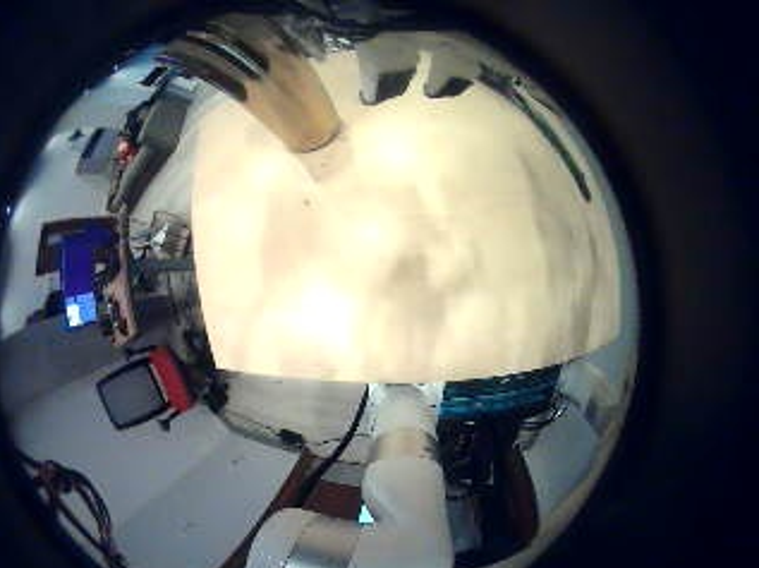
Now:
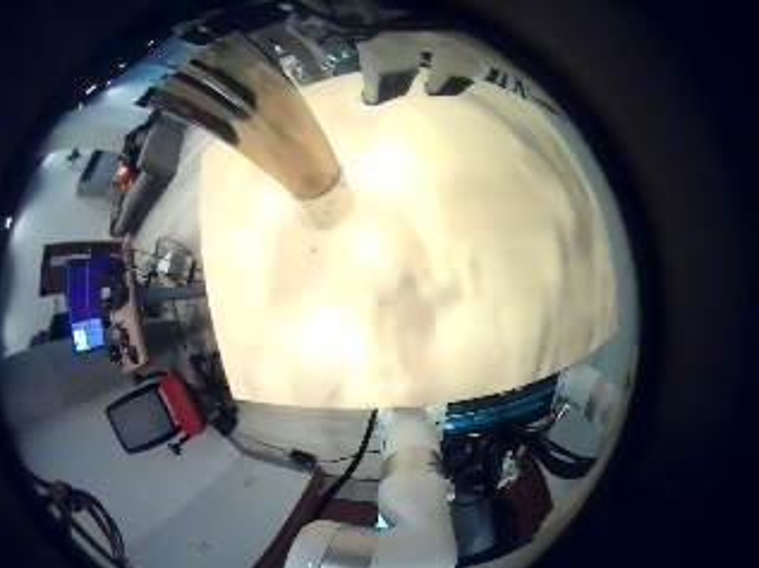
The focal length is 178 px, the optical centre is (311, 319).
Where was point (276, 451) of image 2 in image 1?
[265, 430]
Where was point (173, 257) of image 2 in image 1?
[169, 230]
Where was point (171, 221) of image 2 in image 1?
[168, 196]
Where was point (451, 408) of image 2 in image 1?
[448, 390]
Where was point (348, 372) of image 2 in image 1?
[339, 341]
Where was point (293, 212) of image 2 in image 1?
[290, 169]
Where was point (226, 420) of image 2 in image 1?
[216, 397]
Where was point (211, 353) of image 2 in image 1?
[202, 327]
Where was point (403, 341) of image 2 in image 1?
[401, 309]
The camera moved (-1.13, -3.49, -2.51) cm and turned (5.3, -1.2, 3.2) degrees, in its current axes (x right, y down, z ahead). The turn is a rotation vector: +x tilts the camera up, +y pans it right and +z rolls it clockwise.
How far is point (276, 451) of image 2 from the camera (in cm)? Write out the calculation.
Match in image 1: (265, 430)
Lens distortion: too large to triangulate
Depth by eye ~ 139.5 cm
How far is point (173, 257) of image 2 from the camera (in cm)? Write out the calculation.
Match in image 1: (169, 230)
Lens distortion: too large to triangulate
Depth by eye ~ 141.7 cm
